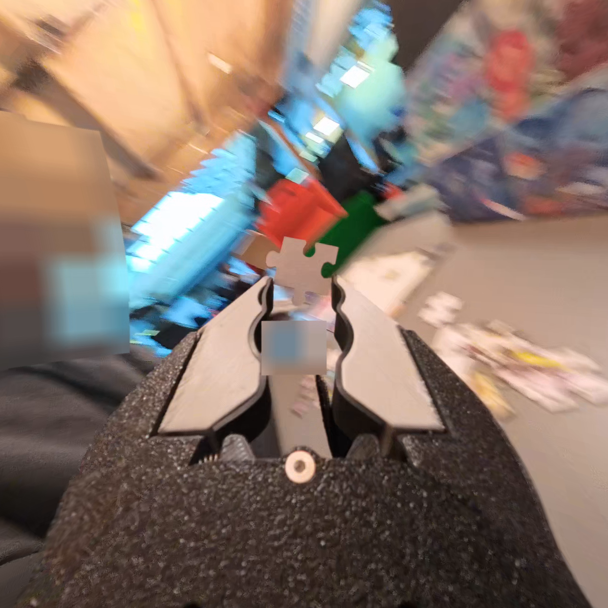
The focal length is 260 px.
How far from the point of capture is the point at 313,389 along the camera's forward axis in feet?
1.237

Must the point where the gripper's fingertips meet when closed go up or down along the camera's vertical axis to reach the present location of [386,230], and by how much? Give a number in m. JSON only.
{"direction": "up", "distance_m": 0.190}

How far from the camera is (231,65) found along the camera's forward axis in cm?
423.2

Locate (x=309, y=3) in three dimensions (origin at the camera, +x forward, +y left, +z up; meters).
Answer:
(3.540, -0.081, 4.177)

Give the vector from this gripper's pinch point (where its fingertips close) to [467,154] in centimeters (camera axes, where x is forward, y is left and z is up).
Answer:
(18.4, -21.6, 18.2)

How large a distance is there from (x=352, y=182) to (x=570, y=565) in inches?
62.87

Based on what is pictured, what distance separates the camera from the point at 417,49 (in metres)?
0.373

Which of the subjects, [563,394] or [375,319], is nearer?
[375,319]

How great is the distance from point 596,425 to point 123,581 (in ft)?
0.697

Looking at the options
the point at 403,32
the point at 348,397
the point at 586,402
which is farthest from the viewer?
the point at 403,32

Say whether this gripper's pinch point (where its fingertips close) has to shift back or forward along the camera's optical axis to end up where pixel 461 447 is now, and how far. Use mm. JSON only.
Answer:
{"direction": "back", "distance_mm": 94}

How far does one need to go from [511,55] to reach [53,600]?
1.344 ft

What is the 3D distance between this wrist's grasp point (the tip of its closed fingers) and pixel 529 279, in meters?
0.232

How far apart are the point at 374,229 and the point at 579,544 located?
734 millimetres

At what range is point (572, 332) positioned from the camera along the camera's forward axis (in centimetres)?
18.2

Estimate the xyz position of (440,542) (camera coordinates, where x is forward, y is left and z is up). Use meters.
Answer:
(0.042, -0.022, -0.039)

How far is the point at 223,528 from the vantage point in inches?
1.71

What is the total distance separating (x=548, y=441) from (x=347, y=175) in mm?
1596

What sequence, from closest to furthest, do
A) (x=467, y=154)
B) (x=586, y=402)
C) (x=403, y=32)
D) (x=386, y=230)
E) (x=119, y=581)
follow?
(x=119, y=581), (x=586, y=402), (x=467, y=154), (x=403, y=32), (x=386, y=230)

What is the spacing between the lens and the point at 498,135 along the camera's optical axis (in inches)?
11.29

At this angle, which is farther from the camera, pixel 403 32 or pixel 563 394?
pixel 403 32

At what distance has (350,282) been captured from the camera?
60.4 cm

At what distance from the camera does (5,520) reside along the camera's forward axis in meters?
0.222

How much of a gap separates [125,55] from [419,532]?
4543mm

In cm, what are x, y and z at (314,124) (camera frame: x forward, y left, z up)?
(481.6, -20.6, 339.3)

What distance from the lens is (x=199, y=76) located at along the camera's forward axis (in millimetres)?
3963

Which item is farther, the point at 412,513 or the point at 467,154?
the point at 467,154
